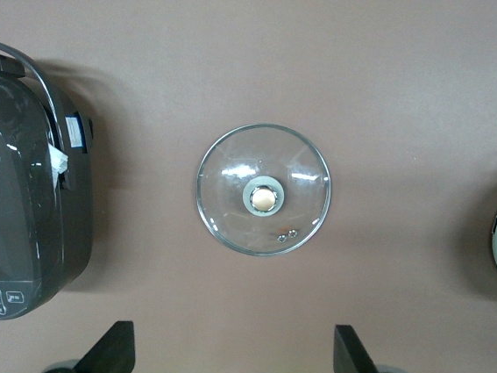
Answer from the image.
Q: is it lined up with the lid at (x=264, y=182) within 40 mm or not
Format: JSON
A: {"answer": false}
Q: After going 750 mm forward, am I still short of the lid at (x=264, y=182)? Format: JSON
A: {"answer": false}
